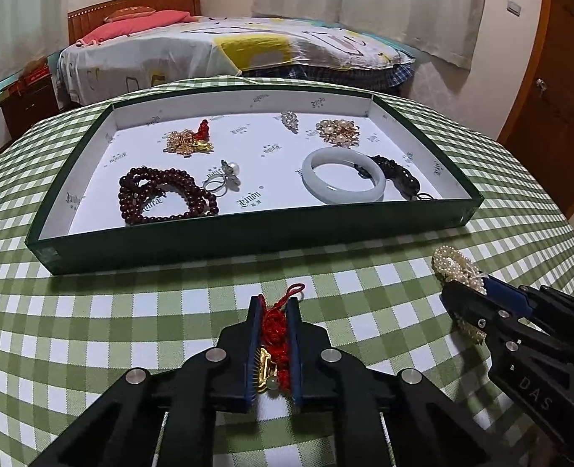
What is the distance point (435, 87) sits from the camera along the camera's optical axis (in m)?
1.256

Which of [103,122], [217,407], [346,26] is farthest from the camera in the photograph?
[346,26]

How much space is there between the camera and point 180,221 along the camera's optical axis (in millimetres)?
113

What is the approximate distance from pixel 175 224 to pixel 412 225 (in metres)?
0.151

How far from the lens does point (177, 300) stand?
0.125 m

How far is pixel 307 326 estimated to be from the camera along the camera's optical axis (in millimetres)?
96

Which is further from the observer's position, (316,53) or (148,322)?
(316,53)

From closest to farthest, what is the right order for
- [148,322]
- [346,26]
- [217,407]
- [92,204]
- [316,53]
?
1. [217,407]
2. [148,322]
3. [92,204]
4. [316,53]
5. [346,26]

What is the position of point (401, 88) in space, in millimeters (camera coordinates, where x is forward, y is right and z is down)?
(1400, 766, -959)

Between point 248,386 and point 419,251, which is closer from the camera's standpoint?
point 248,386

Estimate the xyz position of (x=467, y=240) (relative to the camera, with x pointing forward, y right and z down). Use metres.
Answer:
(0.184, 0.157, 0.005)

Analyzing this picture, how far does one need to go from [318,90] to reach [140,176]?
0.228m

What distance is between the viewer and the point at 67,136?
23.6 cm

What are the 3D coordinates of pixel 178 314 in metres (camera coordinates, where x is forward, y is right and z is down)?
(0.120, -0.055, 0.042)

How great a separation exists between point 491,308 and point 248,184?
182mm

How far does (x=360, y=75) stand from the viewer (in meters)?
0.873

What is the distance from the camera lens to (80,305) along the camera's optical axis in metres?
0.110

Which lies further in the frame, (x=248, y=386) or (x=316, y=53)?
(x=316, y=53)

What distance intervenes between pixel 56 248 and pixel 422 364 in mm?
211

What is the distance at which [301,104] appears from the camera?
288mm

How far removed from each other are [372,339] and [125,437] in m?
0.120

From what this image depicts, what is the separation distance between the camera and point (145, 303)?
120mm

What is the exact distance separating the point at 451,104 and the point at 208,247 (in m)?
1.772
